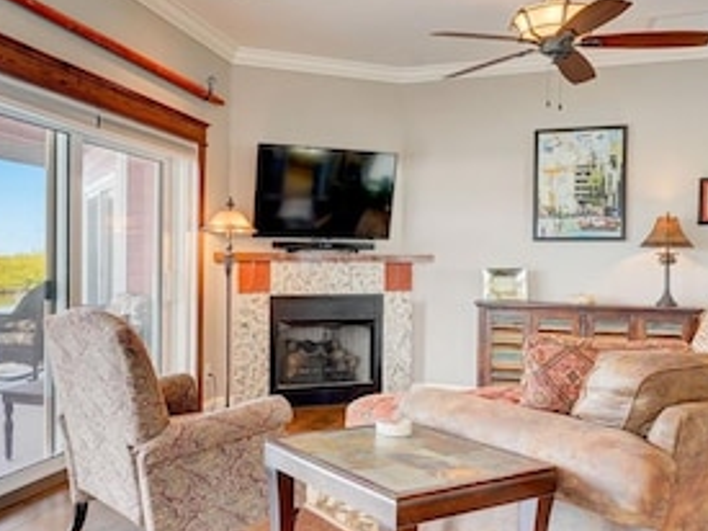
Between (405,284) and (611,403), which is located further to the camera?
(405,284)

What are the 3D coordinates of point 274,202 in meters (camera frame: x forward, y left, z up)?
(5.65, 0.66, 0.50)

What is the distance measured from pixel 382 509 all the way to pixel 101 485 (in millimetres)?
1465

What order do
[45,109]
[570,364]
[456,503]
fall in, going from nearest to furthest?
[456,503] < [570,364] < [45,109]

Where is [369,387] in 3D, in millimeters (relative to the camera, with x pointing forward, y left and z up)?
(6078, -85, -1017)

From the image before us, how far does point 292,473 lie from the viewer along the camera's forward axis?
217 cm

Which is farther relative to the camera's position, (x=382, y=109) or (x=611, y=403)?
(x=382, y=109)

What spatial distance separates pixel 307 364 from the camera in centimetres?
593

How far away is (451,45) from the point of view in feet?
19.0

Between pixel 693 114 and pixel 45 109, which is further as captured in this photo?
pixel 693 114

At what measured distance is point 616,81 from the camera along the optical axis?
602cm

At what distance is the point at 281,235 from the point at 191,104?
51.9 inches

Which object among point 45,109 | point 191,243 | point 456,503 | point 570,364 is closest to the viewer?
point 456,503

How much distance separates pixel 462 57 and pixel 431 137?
28.0 inches

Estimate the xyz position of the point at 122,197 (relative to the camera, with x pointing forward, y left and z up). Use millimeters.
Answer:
(4510, 1523, 444)

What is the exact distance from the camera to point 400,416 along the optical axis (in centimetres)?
250

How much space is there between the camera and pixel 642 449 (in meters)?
2.00

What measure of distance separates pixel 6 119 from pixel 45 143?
302 mm

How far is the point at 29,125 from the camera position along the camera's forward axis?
348 cm

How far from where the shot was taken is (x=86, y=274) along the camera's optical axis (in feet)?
12.9

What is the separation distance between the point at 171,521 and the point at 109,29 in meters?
2.78

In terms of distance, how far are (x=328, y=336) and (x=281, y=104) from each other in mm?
1946

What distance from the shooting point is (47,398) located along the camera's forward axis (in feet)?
11.9
